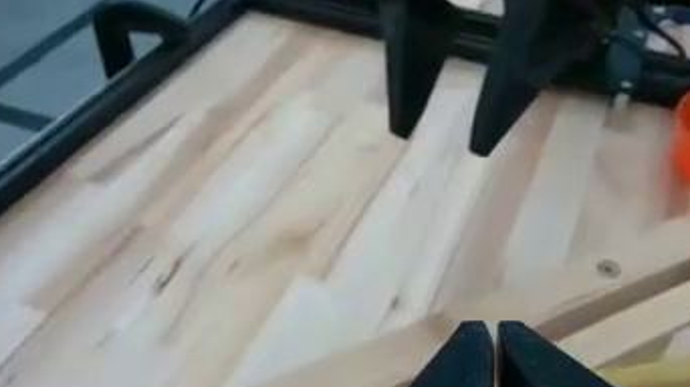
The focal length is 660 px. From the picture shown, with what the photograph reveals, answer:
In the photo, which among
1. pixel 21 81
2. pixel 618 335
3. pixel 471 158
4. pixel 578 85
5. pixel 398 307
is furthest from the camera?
pixel 21 81

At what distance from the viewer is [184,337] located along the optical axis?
447 millimetres

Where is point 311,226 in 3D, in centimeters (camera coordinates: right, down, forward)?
(-2.4, 2.7, 52.0)

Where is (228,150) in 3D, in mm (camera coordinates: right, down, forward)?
(-99, -37, 597)

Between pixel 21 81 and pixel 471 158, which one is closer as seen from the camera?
pixel 471 158

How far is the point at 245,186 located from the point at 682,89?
0.43m

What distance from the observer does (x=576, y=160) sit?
0.57 meters

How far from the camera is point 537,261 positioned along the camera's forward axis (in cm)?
48.3

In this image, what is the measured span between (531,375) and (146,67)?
65.4 cm

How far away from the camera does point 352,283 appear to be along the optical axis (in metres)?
0.47

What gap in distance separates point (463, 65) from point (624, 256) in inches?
18.69

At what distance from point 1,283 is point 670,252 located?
1.456ft

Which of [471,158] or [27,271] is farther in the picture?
[471,158]

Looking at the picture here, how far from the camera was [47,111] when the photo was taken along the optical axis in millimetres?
2200

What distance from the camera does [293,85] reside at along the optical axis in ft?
2.20

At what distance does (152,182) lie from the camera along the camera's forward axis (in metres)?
0.57

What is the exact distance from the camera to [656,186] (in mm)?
541

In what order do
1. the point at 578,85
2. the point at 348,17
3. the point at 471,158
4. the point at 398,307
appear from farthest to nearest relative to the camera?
the point at 348,17 > the point at 578,85 > the point at 471,158 > the point at 398,307

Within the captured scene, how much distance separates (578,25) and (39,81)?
2.35 metres

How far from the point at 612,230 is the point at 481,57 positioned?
0.883 feet

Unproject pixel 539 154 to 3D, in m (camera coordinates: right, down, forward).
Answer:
(0.177, -0.036, 0.579)

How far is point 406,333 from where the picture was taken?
231mm

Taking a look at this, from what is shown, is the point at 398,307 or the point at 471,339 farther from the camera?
the point at 398,307
